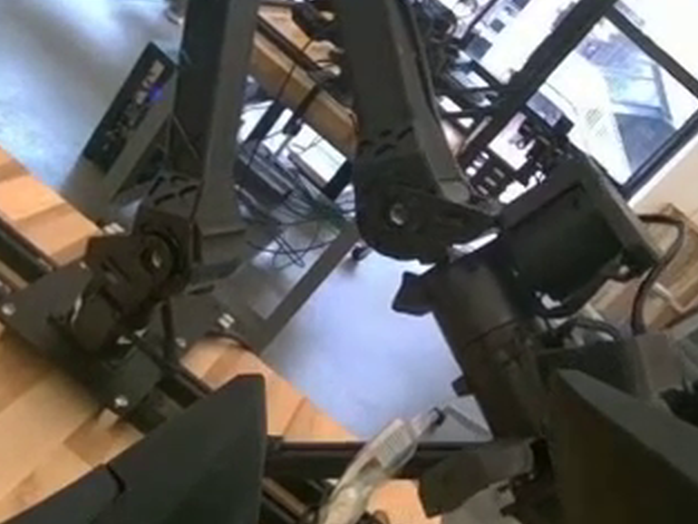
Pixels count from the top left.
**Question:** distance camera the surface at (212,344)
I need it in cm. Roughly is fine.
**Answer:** 70

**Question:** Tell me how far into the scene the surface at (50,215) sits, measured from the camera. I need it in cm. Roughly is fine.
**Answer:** 69

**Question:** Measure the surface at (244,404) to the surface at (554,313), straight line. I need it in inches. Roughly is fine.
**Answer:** 14

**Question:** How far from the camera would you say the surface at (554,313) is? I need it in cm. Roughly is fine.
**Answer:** 42

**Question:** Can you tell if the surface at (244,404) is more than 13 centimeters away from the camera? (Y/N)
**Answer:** N

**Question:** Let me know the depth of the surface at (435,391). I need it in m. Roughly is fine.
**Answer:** 2.87

